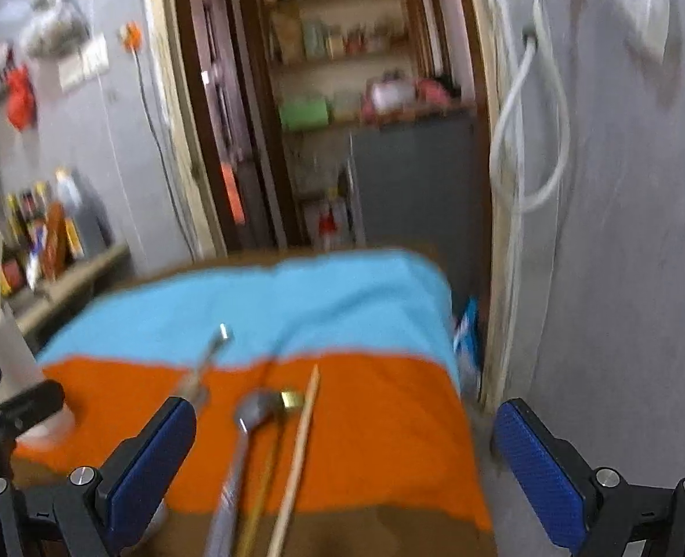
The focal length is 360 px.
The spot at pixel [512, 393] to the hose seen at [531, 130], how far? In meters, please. 0.766 metres
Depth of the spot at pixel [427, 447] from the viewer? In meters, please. 0.213 metres
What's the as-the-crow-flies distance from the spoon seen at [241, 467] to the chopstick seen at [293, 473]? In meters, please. 0.037 metres
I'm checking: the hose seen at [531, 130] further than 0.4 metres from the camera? yes
